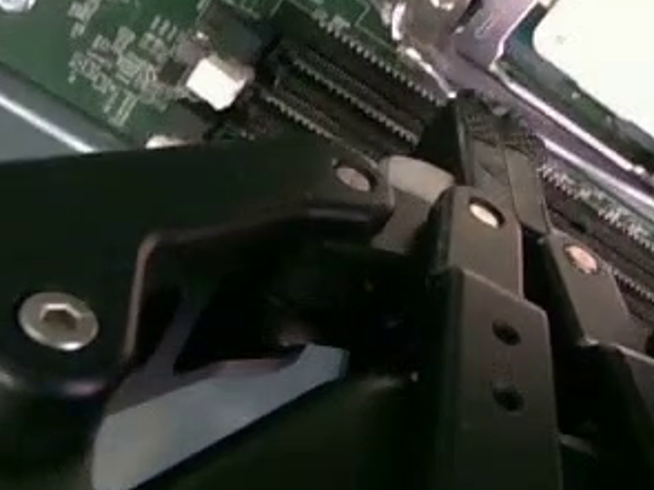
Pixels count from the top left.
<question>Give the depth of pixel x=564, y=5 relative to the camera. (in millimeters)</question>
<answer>146 millimeters</answer>
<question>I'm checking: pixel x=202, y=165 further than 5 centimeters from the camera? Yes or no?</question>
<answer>yes</answer>
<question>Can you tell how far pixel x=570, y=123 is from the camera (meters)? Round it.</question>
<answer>0.16 meters</answer>
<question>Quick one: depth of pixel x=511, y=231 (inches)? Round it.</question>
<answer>5 inches</answer>
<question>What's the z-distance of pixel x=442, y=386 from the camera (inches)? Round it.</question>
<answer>3 inches</answer>
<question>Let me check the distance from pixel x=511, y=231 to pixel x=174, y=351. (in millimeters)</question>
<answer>46 millimeters</answer>
